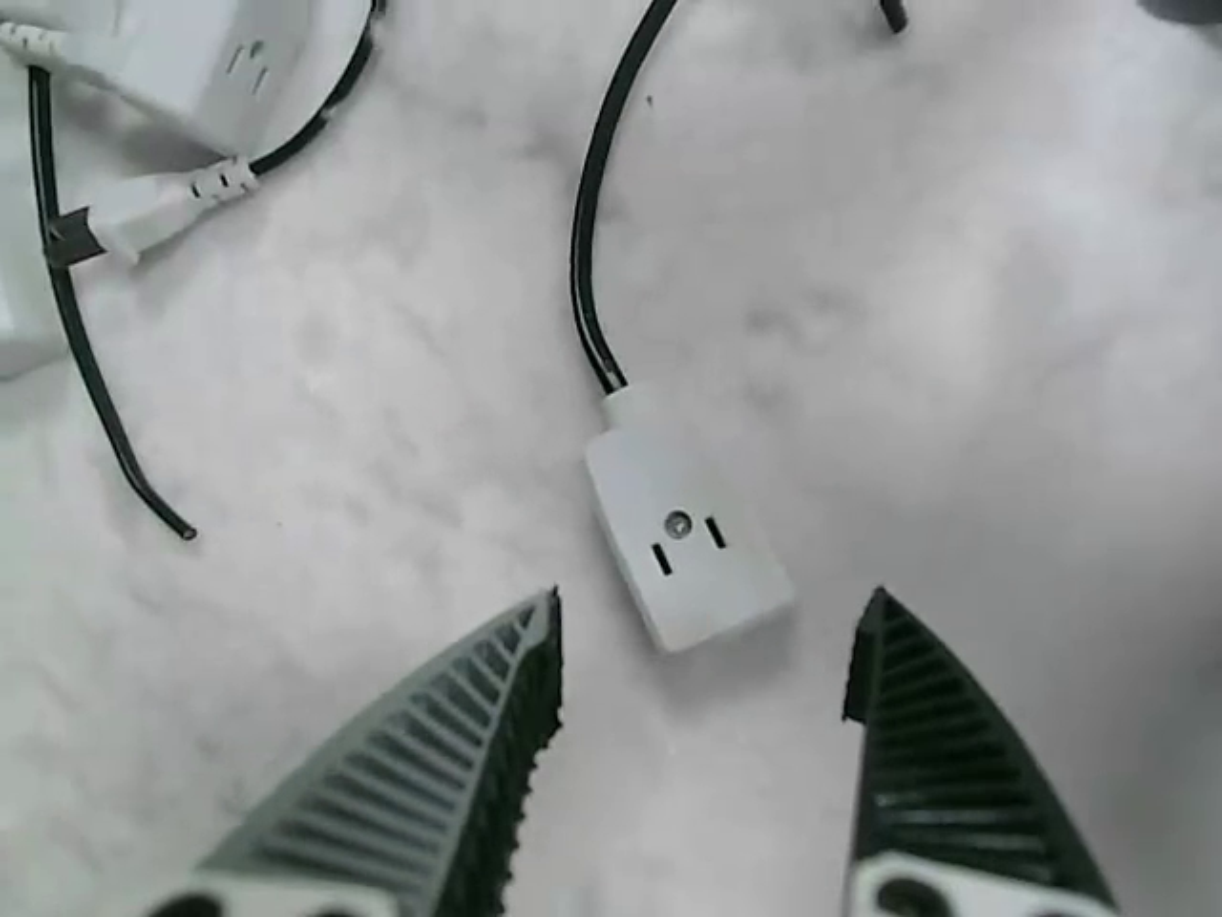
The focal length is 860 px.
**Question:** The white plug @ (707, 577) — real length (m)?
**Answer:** Roughly 0.059m.

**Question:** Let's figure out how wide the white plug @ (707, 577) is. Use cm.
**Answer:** Roughly 2.8cm.

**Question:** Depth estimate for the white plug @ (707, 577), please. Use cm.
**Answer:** Roughly 18.1cm.

